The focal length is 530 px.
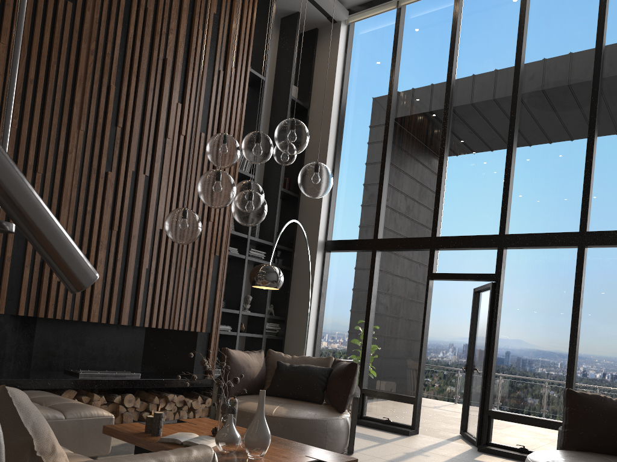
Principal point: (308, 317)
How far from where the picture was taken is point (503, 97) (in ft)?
21.1

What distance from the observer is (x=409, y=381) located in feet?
22.4

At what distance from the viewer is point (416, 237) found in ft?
22.4

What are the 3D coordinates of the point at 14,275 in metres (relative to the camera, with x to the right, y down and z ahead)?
(-2.59, -0.36, 4.65)

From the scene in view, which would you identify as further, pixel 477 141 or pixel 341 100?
pixel 341 100

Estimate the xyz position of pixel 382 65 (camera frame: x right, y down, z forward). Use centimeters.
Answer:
(106, -360, 755)

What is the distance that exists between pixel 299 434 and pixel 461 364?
2078 centimetres

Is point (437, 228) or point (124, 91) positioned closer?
point (124, 91)

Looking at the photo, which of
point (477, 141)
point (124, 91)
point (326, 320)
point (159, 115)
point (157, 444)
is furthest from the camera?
point (326, 320)

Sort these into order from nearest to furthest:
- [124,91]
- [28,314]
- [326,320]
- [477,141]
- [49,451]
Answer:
[49,451] → [28,314] → [124,91] → [477,141] → [326,320]

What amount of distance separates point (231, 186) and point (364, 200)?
4.57 metres

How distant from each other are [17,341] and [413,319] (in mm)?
4534

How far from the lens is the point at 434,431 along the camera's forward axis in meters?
7.11

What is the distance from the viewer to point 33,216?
423mm

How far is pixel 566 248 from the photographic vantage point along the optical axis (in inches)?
229

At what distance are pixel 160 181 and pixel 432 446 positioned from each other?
4.24 meters

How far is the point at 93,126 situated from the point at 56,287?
1.62 meters

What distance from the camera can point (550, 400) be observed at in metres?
5.78

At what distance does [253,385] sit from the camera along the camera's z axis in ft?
18.2

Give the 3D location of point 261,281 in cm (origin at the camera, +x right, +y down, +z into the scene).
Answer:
(-42, -32, 471)

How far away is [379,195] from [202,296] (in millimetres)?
2819

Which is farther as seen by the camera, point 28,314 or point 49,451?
point 28,314

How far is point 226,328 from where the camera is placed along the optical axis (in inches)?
273
